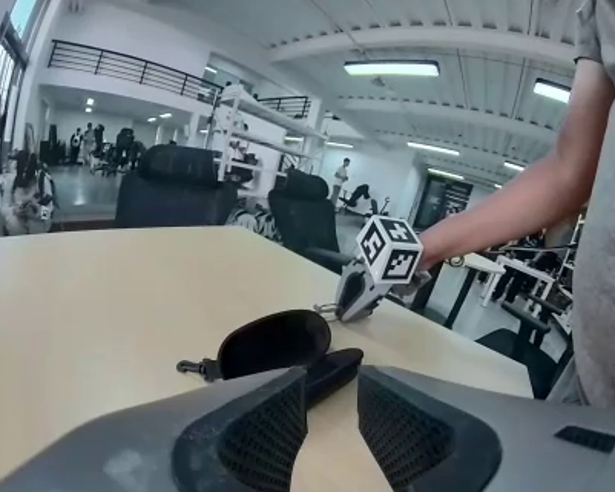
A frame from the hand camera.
[request] What's the distance to the spot at pixel (486, 160) from the camera position? In m, please. Answer in JSON.
[reply] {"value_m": 3.95}
[request] Judging from the image, how far is the spot at pixel (387, 203) from the case near (278, 342)? In m, please. Answer in JSON.
[reply] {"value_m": 5.01}
[request] Guess how far the spot at pixel (430, 365) is from the lens. In m, please. Answer in JSON.
[reply] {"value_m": 0.33}
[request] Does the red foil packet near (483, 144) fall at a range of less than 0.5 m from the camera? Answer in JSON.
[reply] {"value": null}
